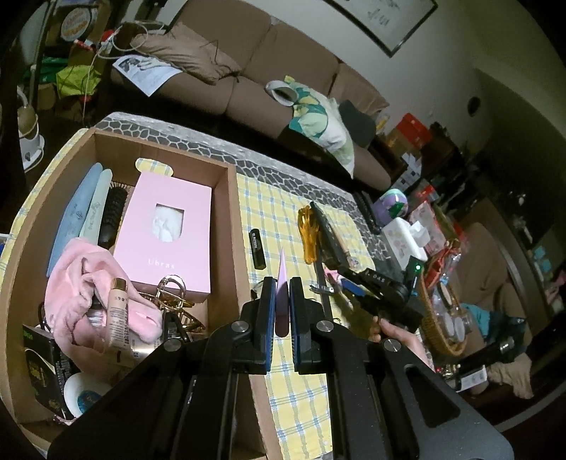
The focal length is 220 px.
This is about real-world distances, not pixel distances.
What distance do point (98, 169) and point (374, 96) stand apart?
1830 mm

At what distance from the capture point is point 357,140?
149.1 cm

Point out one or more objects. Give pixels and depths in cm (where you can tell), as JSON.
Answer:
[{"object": "pink carton", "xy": [166, 244], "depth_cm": 22.3}, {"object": "cardboard box", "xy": [228, 247], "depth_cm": 22.7}, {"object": "wicker basket", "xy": [432, 320], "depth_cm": 43.8}, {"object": "thin lilac strip", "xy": [282, 272]}]

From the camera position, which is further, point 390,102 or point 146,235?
point 390,102

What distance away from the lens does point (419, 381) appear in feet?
0.150

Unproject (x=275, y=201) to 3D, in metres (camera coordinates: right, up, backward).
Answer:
(-0.013, 0.058, -0.471)

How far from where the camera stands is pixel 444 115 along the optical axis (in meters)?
1.879

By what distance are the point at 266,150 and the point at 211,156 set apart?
0.638 meters

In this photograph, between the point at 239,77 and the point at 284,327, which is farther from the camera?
the point at 239,77

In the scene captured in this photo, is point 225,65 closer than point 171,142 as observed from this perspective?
No

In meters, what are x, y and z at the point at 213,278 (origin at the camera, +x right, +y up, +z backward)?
(-0.080, -0.058, -0.243)

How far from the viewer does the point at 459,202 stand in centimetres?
241.9

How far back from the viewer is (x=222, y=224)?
255mm

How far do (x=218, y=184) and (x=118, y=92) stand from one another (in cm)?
88.8

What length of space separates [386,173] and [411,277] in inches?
54.13

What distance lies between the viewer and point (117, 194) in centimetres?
24.3

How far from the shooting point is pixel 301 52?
1143 mm

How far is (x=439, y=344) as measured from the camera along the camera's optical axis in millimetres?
418
